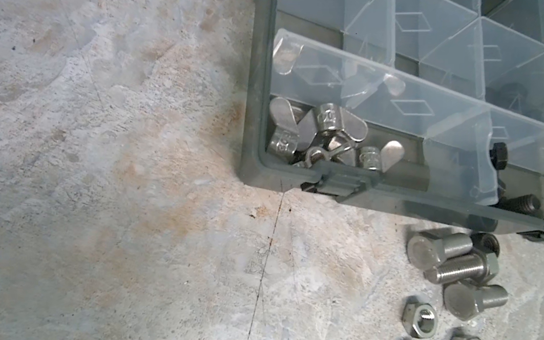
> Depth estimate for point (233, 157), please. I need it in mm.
Roughly 222 mm.
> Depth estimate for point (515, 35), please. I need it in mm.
Roughly 268 mm.
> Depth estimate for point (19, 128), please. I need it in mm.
Roughly 182 mm.
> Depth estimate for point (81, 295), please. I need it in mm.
Roughly 170 mm.
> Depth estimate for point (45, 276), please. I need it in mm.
Roughly 167 mm.
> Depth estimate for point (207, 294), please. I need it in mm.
Roughly 193 mm.
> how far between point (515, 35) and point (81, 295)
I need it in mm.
Roughly 327 mm.
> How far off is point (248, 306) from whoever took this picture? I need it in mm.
Roughly 200 mm.
